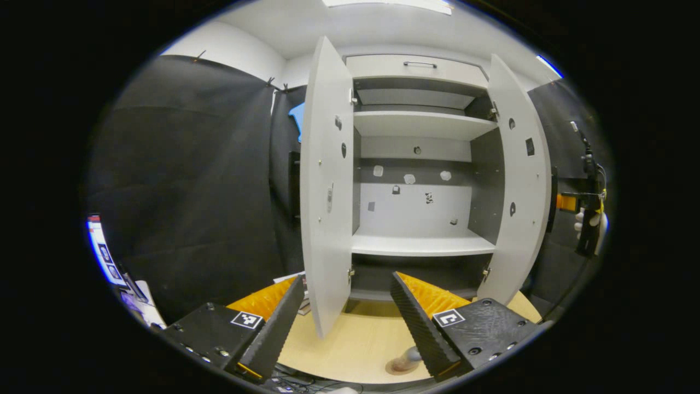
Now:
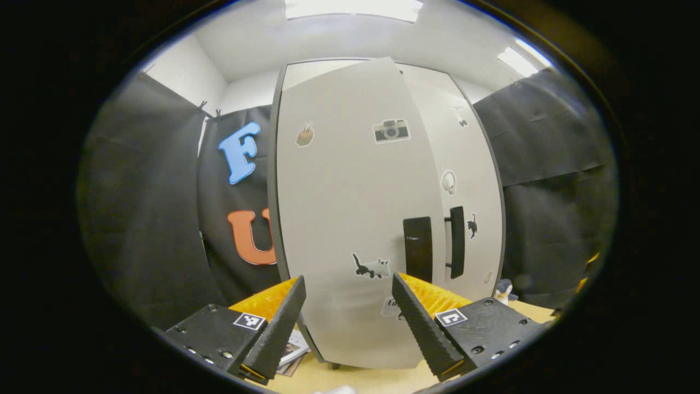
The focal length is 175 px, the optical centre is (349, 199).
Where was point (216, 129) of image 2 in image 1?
[285, 100]
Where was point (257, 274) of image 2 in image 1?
hidden
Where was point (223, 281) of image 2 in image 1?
[278, 224]
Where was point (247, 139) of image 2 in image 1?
hidden
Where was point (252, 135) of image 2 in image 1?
hidden
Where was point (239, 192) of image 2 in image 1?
hidden
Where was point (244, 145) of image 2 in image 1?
hidden
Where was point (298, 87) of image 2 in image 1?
[358, 75]
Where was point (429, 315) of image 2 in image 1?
on the gripper
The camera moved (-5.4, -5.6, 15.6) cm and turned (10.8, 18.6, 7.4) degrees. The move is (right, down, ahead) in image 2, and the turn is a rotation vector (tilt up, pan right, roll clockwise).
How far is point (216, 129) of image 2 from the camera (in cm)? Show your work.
Same point in image 1: (285, 100)
Lens distortion: too large to triangulate
Depth ≈ 70.9 cm
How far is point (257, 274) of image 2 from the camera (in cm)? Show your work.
Same point in image 1: hidden, so can't triangulate
Depth ≈ 70.8 cm
